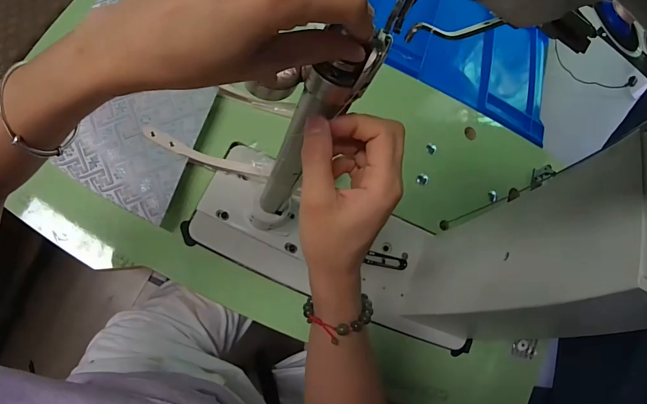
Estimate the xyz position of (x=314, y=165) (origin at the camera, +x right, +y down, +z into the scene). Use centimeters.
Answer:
(-0.6, -2.3, 25.3)

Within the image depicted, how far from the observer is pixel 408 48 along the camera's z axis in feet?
2.592

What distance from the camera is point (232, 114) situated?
2.162 feet

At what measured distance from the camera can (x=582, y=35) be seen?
16.8 cm

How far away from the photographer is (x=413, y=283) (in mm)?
645

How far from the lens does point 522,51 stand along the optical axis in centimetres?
87.5

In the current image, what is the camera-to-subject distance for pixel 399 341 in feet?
2.135

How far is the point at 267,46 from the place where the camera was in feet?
0.563

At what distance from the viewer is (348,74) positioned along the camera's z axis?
0.228m

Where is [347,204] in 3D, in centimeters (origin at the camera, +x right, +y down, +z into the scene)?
(1.6, 0.2, 26.1)

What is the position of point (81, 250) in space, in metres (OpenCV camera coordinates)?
(-0.377, 0.091, 0.546)

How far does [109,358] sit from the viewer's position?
1.529 feet
